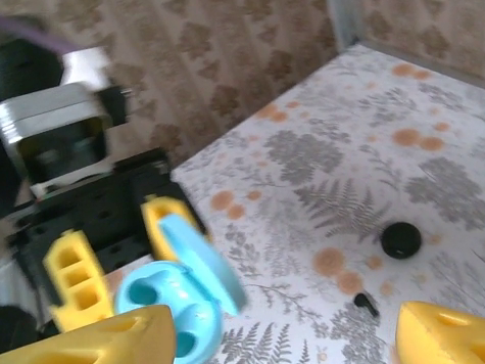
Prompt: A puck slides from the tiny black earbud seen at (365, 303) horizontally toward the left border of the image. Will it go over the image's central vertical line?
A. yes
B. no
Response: A.

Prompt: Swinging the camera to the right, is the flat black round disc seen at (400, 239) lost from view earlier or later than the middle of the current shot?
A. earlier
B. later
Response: B.

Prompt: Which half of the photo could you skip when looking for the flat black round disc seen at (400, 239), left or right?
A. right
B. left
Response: B.

